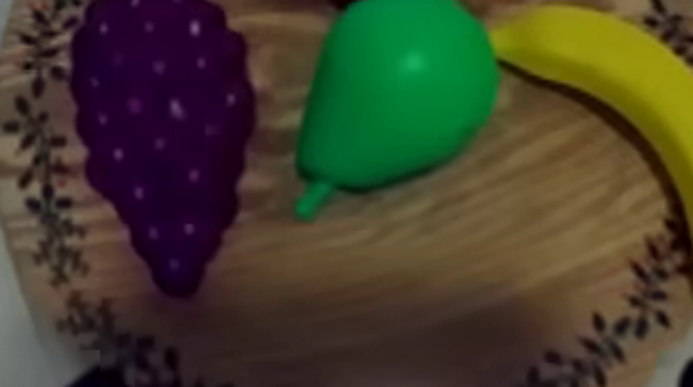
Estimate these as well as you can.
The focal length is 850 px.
Need depth of the board @ [552, 316] from the camera. Answer in metres. Return JSON.

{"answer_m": 0.302}

Need depth of the spot at [237, 301] from the camera. Answer in metres. Return JSON.

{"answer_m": 0.297}

Need depth of the pear @ [396, 90] from the camera. Answer in metres. Return JSON.

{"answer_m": 0.278}

